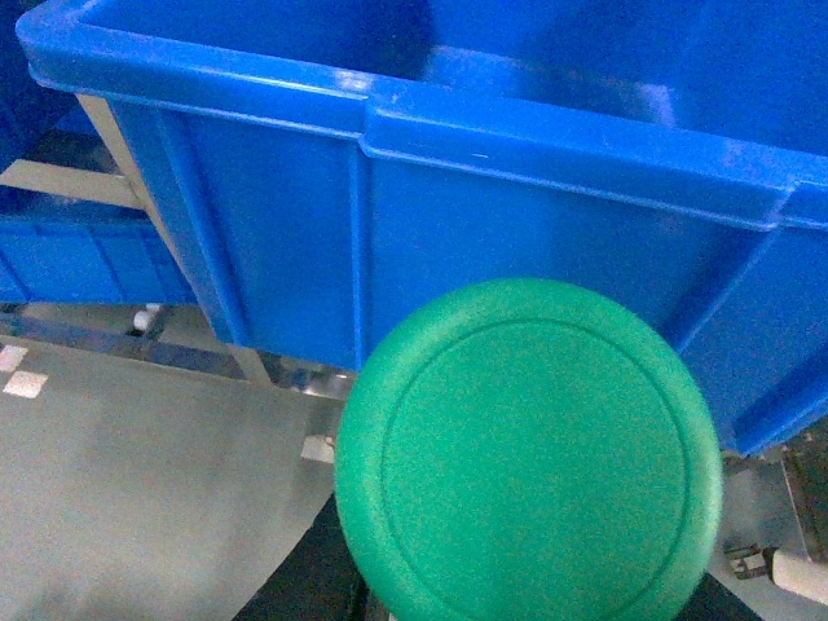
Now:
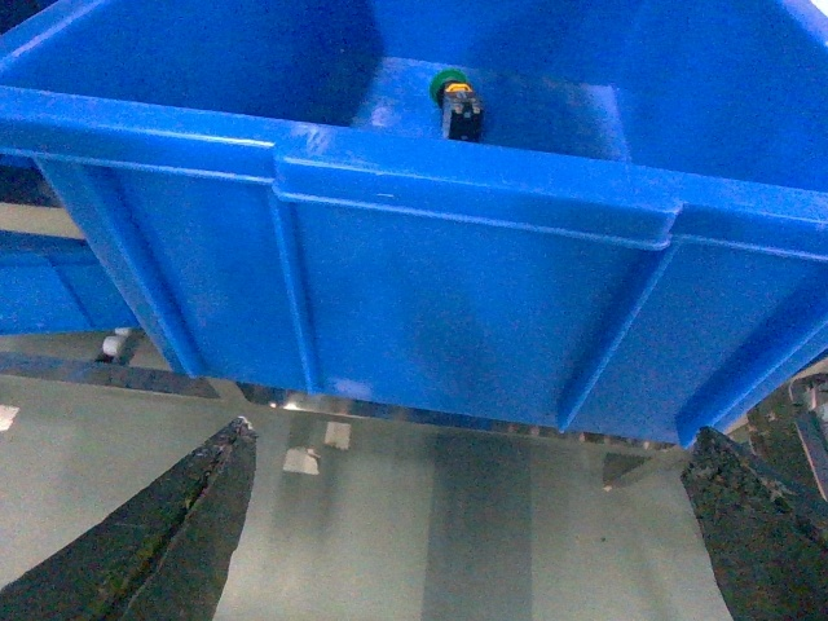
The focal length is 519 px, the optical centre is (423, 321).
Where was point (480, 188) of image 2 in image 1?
[583, 152]
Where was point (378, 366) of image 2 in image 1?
hidden
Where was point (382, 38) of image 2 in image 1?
[433, 25]
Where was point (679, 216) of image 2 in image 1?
[793, 196]
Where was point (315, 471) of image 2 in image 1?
[331, 460]
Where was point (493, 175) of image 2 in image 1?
[596, 139]
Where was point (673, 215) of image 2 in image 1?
[787, 193]
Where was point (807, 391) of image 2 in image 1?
out of view
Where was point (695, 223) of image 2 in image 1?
[808, 204]
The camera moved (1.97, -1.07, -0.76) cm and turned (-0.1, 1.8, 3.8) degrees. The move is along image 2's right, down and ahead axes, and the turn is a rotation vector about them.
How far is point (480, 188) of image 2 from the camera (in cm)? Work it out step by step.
Match in image 1: (583, 152)
Lens distortion: small
Without the rotation = (583, 152) rotated by (0.1, -1.8, -3.8) degrees = (554, 143)
Shift in x = 554 − 480 = 74 px
Pixels from centre = 554 − 423 = 131 px
Depth = (focal length × move right − pixels from centre × move ahead) ÷ shift = (519 × 1.97 − 131 × (-0.76)) ÷ 74 = (1022.43 − (-99.56)) ÷ 74 = 1121.99 ÷ 74 = 15.2 cm
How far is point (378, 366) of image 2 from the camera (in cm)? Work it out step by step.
Match in image 1: hidden, so can't triangulate
Depth by eye ≈ 25.5 cm
